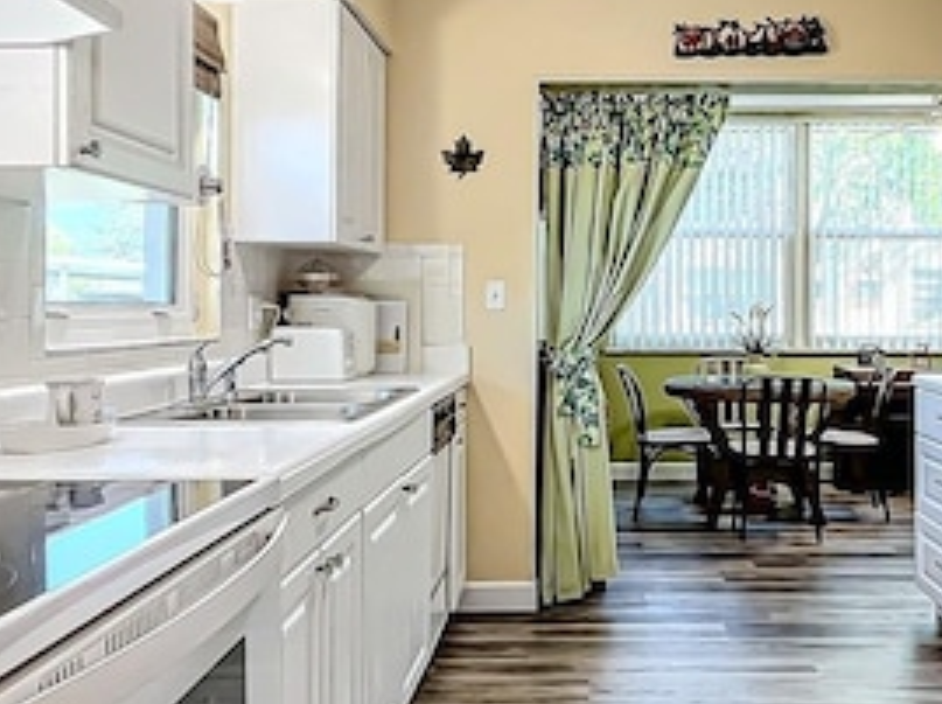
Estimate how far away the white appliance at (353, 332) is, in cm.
357.4
